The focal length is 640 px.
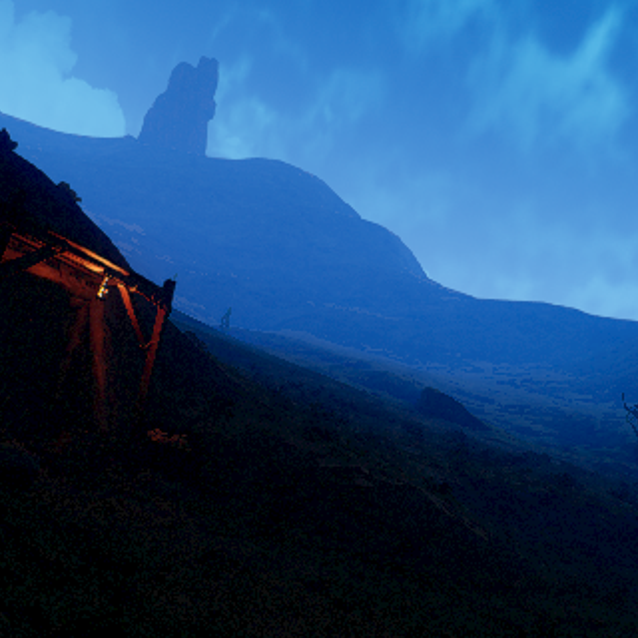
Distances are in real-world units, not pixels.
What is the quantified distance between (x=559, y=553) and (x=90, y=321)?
17.7 metres

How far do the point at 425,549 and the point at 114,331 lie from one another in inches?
383

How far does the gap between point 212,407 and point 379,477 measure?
5223 millimetres

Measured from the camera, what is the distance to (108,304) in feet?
56.8

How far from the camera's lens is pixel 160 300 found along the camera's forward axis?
1510 centimetres

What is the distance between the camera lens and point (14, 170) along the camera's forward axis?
57.3 ft

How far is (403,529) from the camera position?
587 inches

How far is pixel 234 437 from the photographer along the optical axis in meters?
16.4

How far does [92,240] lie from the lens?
61.7 ft

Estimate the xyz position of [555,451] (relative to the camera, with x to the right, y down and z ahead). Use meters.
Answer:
(20.11, 11.84, 57.46)

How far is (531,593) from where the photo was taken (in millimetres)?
15376

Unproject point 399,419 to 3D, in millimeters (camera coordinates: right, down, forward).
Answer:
(5362, 7185, 44855)

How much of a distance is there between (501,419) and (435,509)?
57.0 metres

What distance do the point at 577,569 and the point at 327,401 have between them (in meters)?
21.6

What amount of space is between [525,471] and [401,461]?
9.59 meters

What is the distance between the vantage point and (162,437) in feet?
46.9

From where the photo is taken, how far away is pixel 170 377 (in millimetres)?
18713

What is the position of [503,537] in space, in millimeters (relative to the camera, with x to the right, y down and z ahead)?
(6087, 7429, 21647)
